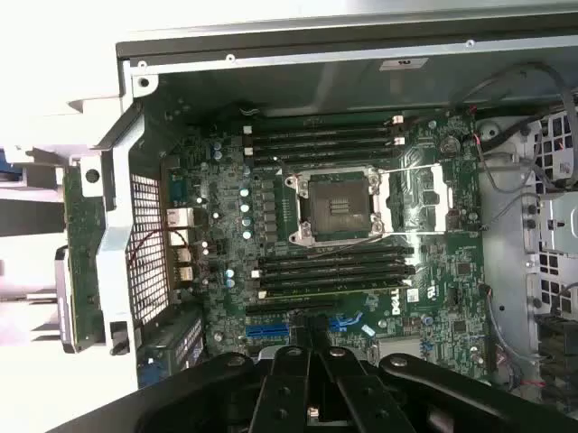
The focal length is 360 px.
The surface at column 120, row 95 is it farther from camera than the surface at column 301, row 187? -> no
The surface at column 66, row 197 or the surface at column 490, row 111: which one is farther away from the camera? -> the surface at column 490, row 111
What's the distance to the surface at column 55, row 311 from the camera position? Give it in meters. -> approx. 0.362 m
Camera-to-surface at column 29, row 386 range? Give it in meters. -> approx. 0.371 m
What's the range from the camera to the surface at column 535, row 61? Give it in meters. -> approx. 0.243 m
